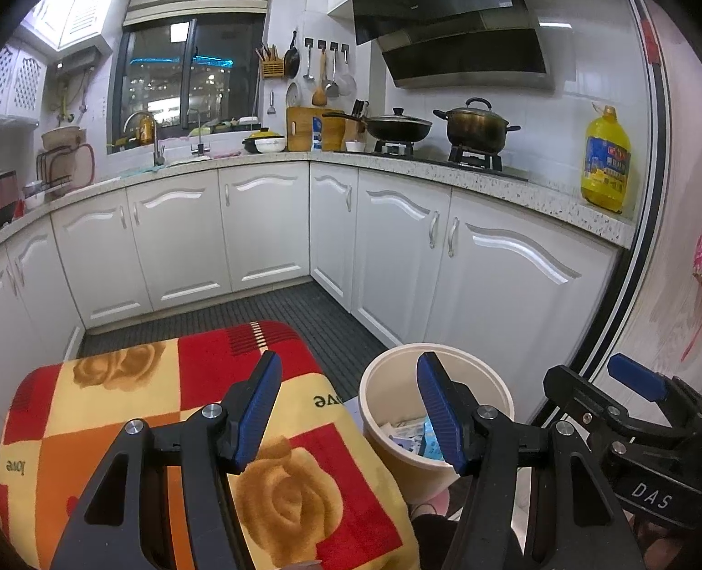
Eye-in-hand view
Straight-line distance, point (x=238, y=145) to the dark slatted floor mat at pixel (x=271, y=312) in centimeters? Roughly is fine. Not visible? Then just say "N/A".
106
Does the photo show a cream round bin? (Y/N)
Y
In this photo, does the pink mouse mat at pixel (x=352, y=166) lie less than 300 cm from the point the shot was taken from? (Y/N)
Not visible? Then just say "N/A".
N/A
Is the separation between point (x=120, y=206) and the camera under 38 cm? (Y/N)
N
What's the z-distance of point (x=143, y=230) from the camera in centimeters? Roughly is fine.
102
